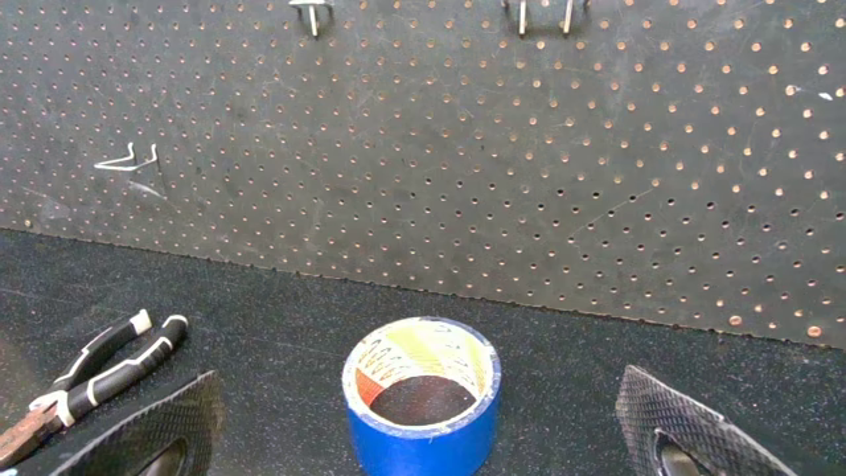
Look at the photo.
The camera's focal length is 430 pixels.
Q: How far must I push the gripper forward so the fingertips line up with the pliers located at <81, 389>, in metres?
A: 0.129 metres
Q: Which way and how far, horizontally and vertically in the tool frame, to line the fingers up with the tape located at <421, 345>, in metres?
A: 0.003 metres to the left; 0.121 metres down
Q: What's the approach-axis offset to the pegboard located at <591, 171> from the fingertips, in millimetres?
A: 227 millimetres
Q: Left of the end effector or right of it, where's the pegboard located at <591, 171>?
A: Right
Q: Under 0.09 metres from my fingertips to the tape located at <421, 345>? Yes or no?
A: No
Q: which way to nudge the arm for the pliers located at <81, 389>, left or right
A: Left
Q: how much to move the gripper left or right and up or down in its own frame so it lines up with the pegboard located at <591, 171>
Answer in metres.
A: 0.118 metres to the right; 0.029 metres down
